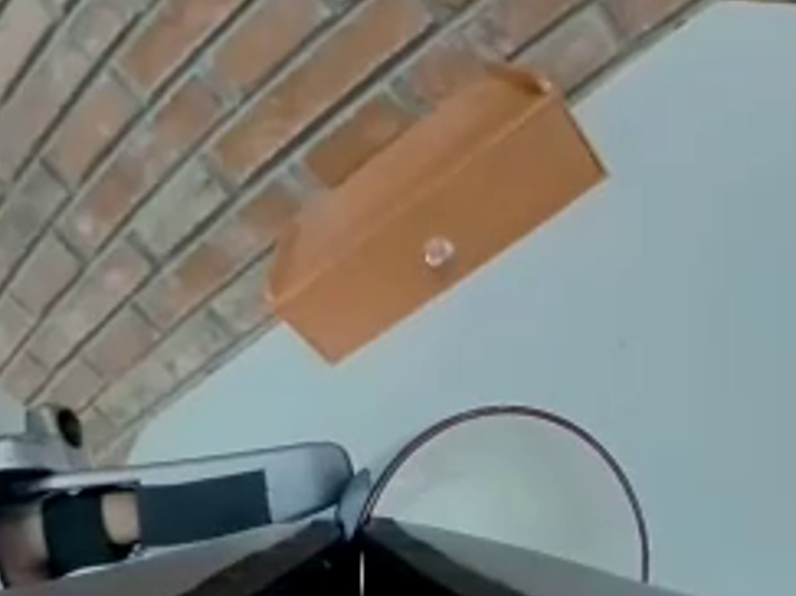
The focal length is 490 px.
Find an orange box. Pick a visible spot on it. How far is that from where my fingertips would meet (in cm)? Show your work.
Where the fingertips would meet: at (315, 517), depth ~ 10.7 cm
Orange box: at (476, 175), depth ~ 30.0 cm
Ahead = object depth - fingertip depth = 30.0 - 10.7 = 19.3 cm
Right of the fingertips ~ 8.8 cm
Down from the fingertips ~ -12.1 cm
Distance = sqrt(ahead**2 + right**2 + down**2) = sqrt(19.3**2 + 8.8**2 + (-12.1)**2) = 24.4 cm
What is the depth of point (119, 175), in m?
0.452
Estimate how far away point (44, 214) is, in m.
0.474
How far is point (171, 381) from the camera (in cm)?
57.8
